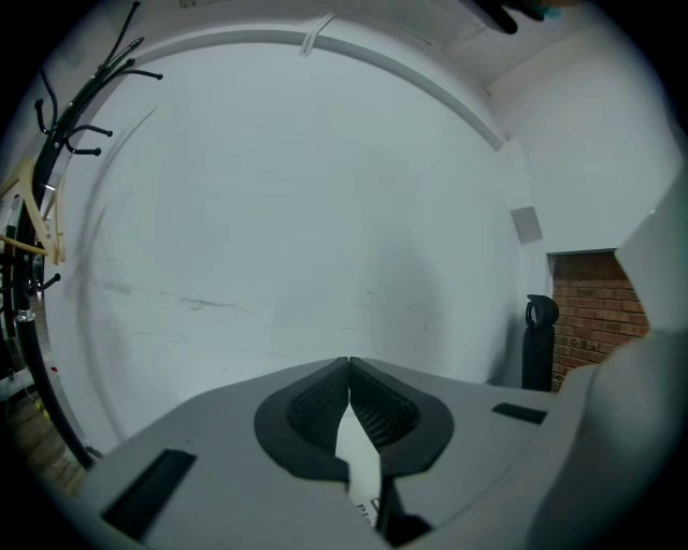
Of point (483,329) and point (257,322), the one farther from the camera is point (483,329).
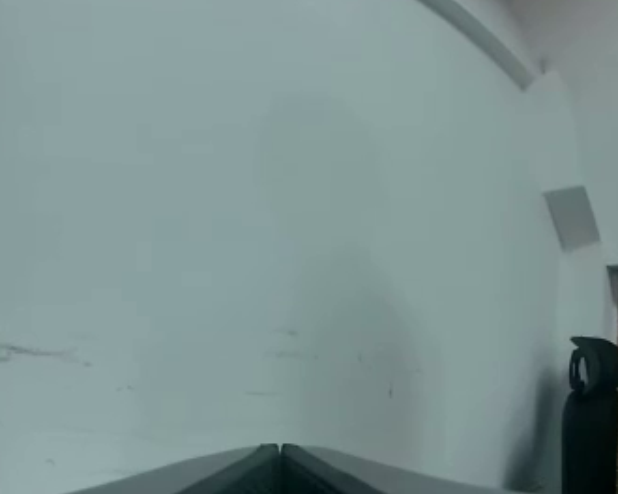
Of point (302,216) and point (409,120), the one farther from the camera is point (409,120).
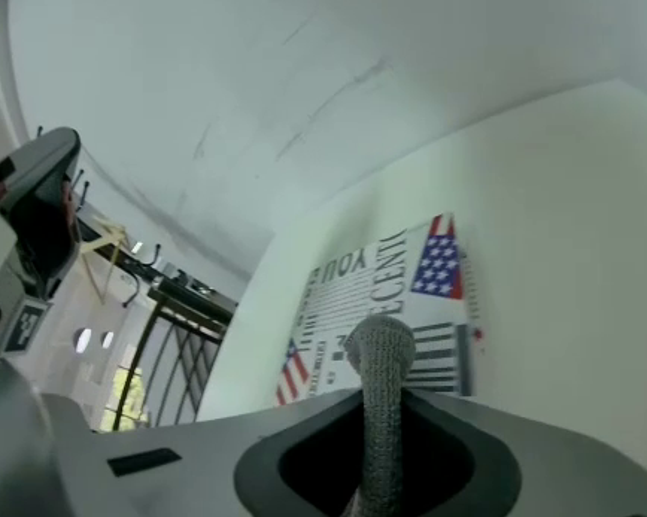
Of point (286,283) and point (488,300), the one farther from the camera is point (286,283).
